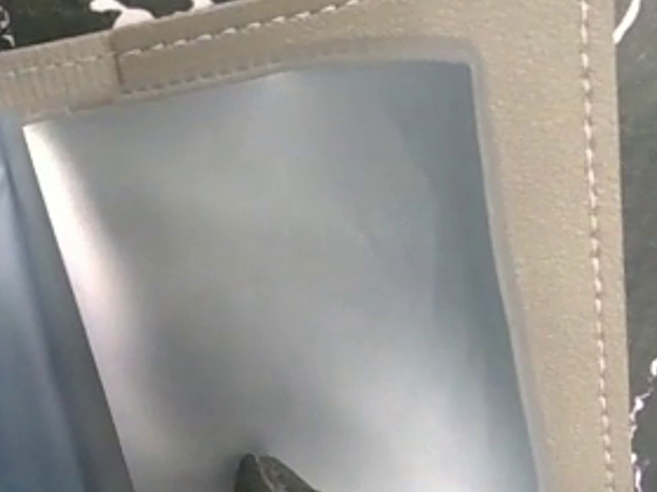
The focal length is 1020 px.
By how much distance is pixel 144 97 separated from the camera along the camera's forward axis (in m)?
0.135

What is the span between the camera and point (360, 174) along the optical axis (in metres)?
0.138

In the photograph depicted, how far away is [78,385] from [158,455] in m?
0.016

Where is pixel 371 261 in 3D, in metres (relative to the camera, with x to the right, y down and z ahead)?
(0.005, 0.002, 0.141)

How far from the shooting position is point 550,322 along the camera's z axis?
0.493 feet

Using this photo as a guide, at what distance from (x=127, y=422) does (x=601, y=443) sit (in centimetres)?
6.9

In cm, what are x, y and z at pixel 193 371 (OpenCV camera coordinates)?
(-1.9, 1.8, 14.3)

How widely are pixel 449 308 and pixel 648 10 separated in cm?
4.5

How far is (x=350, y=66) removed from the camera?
0.135 metres

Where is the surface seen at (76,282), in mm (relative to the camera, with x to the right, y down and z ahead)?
(-35, 5, 138)

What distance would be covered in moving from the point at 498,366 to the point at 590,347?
0.015 metres

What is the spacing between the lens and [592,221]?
147 millimetres

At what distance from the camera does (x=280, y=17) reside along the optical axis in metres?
0.137

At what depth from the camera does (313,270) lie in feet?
0.461

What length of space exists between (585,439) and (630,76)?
0.167 ft

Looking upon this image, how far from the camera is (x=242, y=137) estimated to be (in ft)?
0.446

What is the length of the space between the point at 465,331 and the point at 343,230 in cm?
2.2

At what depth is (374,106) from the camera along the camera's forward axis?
136 mm
